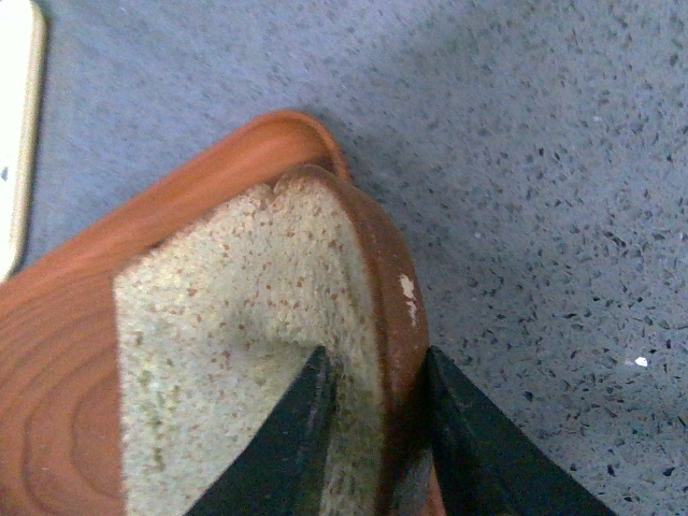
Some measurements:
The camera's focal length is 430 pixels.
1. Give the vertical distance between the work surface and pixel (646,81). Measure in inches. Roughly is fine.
Pixel (646,81) is 0 inches above the work surface.
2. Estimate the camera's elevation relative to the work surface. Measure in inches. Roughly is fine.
The camera is 5 inches above the work surface.
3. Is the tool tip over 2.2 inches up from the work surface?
Nope
